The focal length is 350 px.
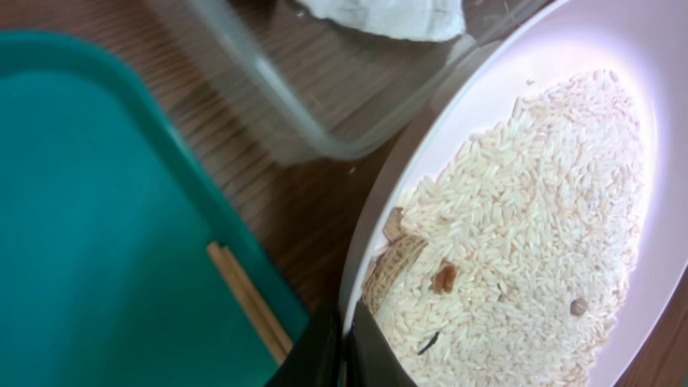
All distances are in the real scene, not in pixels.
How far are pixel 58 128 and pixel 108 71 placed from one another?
40 mm

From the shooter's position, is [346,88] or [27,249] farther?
[346,88]

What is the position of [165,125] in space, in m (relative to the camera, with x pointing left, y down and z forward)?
(0.100, -0.038, 0.197)

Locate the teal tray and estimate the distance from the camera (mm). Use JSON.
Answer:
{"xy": [98, 216], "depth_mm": 188}

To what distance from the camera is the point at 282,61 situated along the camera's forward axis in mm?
248

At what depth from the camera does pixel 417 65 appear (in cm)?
29.7

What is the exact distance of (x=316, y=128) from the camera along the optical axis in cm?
15.0

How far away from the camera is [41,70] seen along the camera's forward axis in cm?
18.2

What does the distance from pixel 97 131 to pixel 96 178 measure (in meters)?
0.026

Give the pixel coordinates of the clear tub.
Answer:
(270, 98)

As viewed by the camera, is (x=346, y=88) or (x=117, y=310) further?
(x=346, y=88)

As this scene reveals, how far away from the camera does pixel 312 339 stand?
0.071 metres

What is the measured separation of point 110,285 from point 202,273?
0.047m

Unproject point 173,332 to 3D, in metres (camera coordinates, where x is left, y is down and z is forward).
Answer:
(0.095, 0.080, 0.197)

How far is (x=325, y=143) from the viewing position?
5.95 inches

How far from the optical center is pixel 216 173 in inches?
8.67

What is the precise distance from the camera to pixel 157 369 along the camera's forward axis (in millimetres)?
192

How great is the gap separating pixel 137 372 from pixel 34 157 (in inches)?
4.96

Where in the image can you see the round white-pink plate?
[559,44]

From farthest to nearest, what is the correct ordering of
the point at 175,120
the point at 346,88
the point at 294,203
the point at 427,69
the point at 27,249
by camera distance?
the point at 427,69 > the point at 346,88 > the point at 294,203 > the point at 175,120 > the point at 27,249

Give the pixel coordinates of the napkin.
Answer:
(387, 14)
